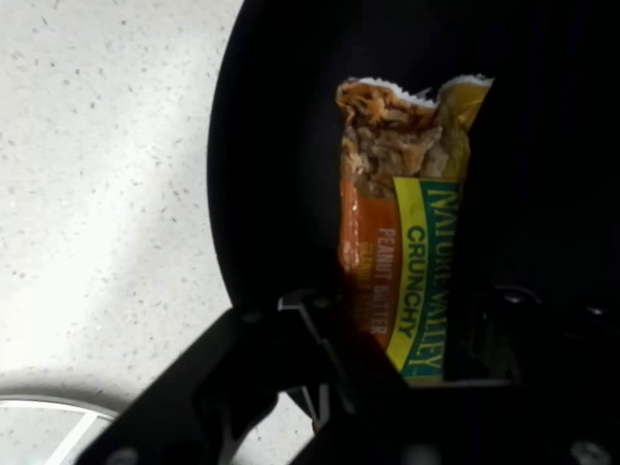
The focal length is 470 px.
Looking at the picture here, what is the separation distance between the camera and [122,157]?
0.765ft

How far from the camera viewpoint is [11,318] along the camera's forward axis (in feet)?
0.851

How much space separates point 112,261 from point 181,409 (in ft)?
0.592

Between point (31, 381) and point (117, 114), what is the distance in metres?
0.163

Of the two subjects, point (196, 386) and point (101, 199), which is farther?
point (101, 199)

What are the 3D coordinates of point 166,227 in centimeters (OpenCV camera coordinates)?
(-7.4, -0.3, 24.2)

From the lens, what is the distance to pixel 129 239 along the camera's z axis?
245 mm

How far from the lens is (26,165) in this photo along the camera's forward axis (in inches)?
9.27

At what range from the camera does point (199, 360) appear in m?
0.103

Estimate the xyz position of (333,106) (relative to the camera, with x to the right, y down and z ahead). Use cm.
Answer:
(1.1, -5.9, 21.9)

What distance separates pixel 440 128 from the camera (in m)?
0.147

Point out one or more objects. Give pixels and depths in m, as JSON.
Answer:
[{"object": "granola bar", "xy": [403, 213], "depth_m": 0.146}]

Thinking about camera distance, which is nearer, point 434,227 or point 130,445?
point 130,445

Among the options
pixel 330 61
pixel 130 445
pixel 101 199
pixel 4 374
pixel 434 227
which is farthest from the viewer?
pixel 4 374

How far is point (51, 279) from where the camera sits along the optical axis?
9.93 inches

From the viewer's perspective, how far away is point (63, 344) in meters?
0.263

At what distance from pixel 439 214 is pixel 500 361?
5.1 centimetres

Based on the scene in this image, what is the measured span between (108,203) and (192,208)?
0.043 metres
